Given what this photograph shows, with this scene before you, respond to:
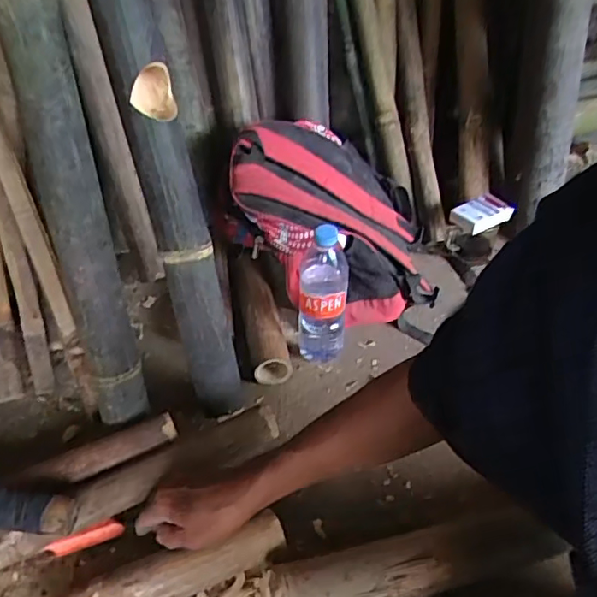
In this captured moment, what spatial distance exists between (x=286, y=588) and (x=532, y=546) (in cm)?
27.6

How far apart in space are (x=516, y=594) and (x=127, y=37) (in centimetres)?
71.5

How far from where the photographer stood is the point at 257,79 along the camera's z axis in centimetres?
109.1

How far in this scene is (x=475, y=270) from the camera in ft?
3.41

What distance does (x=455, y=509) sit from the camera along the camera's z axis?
0.70 meters

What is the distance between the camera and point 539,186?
1011 millimetres

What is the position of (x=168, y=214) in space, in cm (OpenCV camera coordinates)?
(-14.9, -9.7, 66.2)

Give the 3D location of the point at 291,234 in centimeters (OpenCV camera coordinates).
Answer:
(-1.1, -9.2, 83.4)

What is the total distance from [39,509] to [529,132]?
99.6 cm

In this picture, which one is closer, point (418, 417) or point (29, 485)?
point (418, 417)

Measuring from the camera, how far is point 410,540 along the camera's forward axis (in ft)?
2.03

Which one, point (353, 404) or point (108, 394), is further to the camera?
point (108, 394)

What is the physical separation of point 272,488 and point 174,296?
0.908 ft

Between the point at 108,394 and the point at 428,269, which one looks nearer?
the point at 108,394

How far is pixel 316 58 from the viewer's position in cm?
117.0

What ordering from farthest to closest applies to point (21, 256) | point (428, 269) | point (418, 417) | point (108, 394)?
point (428, 269) → point (21, 256) → point (108, 394) → point (418, 417)

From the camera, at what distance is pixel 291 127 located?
0.98m

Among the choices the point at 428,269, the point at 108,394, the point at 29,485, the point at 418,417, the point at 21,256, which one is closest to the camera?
the point at 418,417

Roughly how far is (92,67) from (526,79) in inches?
30.28

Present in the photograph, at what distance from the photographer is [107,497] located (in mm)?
638

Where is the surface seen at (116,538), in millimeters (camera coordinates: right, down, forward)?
(-214, 283, 680)

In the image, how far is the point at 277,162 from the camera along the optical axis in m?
0.92

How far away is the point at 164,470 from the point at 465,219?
2.089ft
